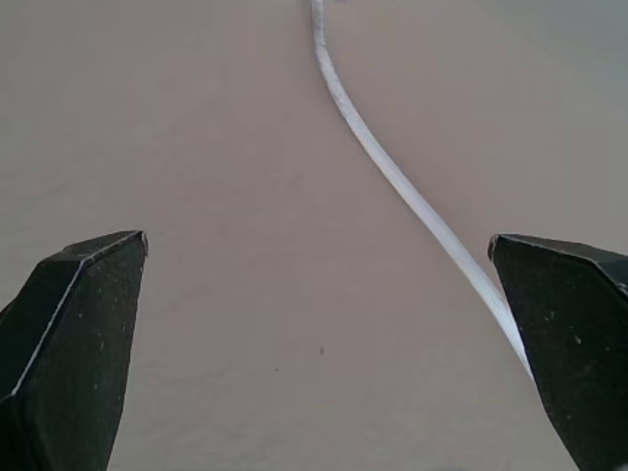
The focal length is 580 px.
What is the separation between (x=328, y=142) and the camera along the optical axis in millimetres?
283

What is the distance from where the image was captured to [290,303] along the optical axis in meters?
0.235

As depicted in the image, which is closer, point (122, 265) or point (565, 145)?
point (122, 265)

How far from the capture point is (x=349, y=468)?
0.689 feet

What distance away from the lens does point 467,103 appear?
330 mm

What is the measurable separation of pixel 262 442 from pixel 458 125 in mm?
199

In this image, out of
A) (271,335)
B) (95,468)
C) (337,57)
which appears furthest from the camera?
(337,57)

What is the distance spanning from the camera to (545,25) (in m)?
0.397

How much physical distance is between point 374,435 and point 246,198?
0.108 metres

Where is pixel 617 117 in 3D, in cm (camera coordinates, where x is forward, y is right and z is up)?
(37.3, 19.2, 7.5)

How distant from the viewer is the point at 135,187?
23.7 centimetres

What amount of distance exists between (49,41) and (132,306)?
217 millimetres

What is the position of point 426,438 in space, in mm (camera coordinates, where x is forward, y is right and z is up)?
(225, 42, -76)

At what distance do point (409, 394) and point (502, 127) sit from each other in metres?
0.171

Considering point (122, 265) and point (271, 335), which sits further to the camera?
point (271, 335)

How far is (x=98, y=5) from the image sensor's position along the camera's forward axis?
11.10 inches

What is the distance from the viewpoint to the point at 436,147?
0.303 meters

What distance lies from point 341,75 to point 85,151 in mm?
142

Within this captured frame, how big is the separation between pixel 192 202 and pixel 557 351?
0.181 m

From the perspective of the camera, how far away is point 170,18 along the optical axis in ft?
0.960

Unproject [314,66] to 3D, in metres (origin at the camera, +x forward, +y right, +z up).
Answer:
(0.307, 0.000, 0.091)

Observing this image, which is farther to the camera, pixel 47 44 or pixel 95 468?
pixel 47 44

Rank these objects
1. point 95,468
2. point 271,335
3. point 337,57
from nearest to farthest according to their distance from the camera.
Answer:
point 95,468 < point 271,335 < point 337,57
